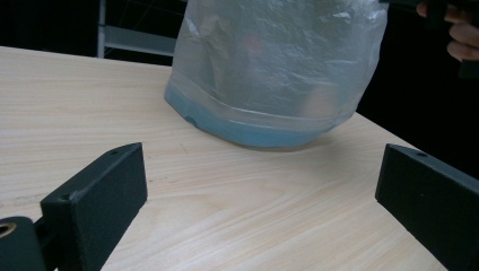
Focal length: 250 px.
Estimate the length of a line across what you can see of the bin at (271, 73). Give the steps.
Actual size ~ 27.3 cm
Opposite edges: (171, 73), (373, 73)
Size in the image = 373 - 171 = 202 px
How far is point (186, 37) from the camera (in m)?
0.310
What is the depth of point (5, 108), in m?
0.244
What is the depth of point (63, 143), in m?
0.228
